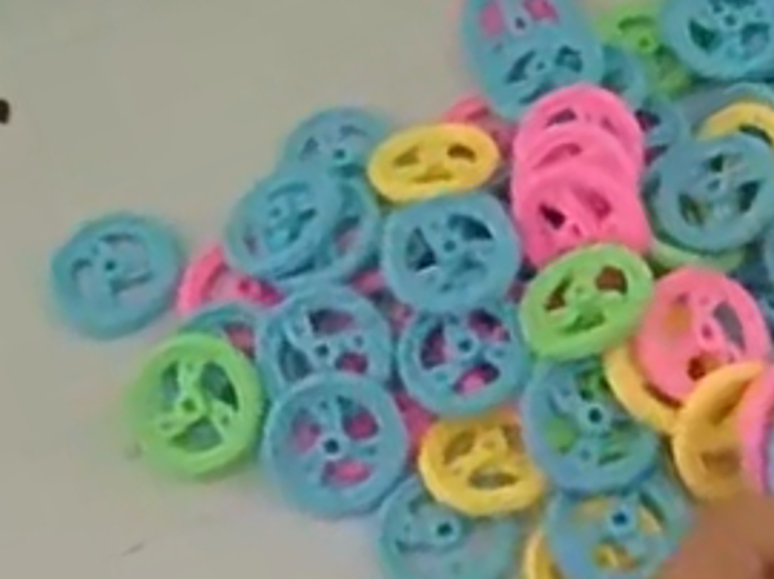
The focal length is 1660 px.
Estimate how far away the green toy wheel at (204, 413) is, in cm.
35.6
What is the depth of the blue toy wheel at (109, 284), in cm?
38.2
